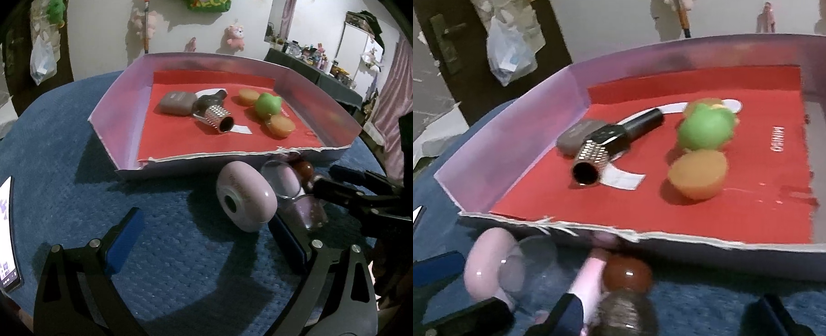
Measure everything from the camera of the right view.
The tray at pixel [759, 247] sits 8.9 centimeters from the camera.
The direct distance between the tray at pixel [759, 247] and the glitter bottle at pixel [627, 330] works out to 6.0 centimeters.
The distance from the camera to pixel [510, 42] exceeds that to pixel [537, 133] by 68.9 centimeters.
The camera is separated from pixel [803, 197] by 13.8 centimeters.
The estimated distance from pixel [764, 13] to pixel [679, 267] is 134.8 centimeters.
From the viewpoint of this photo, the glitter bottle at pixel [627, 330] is 9.6 centimeters away.
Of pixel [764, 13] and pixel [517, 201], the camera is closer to pixel [517, 201].
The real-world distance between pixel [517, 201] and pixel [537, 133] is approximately 9.8 centimeters.
